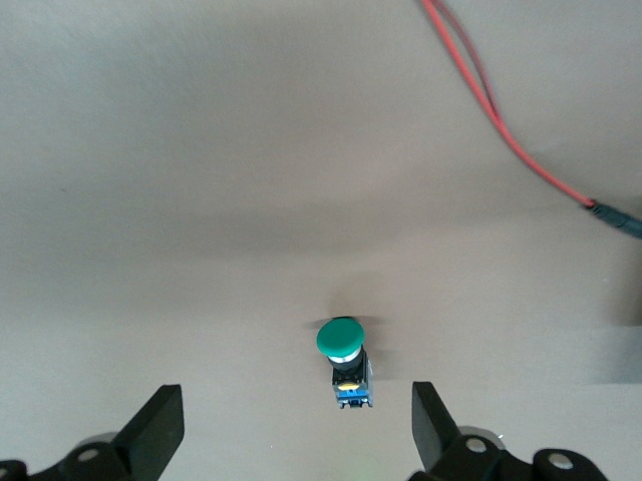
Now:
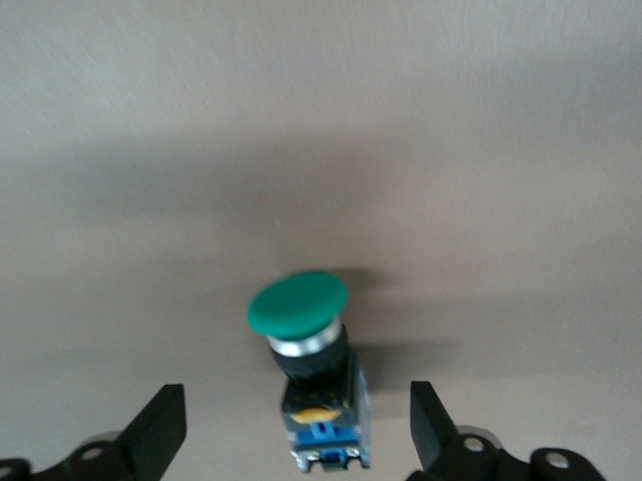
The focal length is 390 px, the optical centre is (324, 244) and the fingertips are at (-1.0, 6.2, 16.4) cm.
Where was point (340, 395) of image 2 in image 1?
[360, 377]
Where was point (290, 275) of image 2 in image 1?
[333, 318]
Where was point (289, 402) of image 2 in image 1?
[336, 380]
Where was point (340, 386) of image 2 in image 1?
[360, 372]
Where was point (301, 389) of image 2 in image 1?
[341, 374]
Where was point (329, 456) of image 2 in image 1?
[353, 401]
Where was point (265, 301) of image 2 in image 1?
[325, 341]
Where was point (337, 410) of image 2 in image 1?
[359, 384]
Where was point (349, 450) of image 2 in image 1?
[363, 399]
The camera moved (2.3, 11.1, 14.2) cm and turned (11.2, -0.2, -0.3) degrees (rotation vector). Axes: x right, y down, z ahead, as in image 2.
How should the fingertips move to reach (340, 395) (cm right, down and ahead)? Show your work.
Same point in image 1: (360, 377)
Lens distortion: small
Without the rotation = (360, 377) rotated by (-11.2, 0.2, 0.3) degrees = (364, 470)
Shift in y = 470 − 395 = 75 px
Pixels from centre = 470 − 244 = 226 px
Depth = (focal length × move down − pixels from centre × move ahead) / shift = (390 × 11.1 − 226 × 14.2) / 75 = (4329 − 3209.2) / 75 = 1119.8 / 75 = 14.9 cm
Right of the camera = (x − centre x) × depth / focal length = (340 − 324) × 14.9 / 390 = 0.6 cm
Down from the camera = (y − centre y) × depth / focal length = (395 − 244) × 14.9 / 390 = 5.8 cm
From the fingertips = (right, down, depth) − fingertips = (0.6, 5.8, 14.9) − (-1.0, 6.2, 16.4) = (1.6, -0.4, -1.5) cm
Is that point where the fingertips would close? yes
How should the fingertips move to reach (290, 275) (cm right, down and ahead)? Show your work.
Same point in image 1: (333, 318)
Lens distortion: small
Without the rotation = (333, 318) rotated by (-11.2, 0.2, 0.3) degrees = (334, 401)
Shift in y = 401 − 275 = 126 px
Pixels from centre = 401 − 244 = 157 px
Depth = (focal length × move down − pixels from centre × move ahead) / shift = (390 × 11.1 − 157 × 14.2) / 126 = (4329 − 2229.4) / 126 = 2099.6 / 126 = 16.7 cm
Right of the camera = (x − centre x) × depth / focal length = (290 − 324) × 16.7 / 390 = -1.5 cm
Down from the camera = (y − centre y) × depth / focal length = (275 − 244) × 16.7 / 390 = 1.3 cm
From the fingertips = (right, down, depth) − fingertips = (-1.5, 1.3, 16.7) − (-1.0, 6.2, 16.4) = (-0.5, -4.9, 0.3) cm
Is that point where the fingertips would close? no
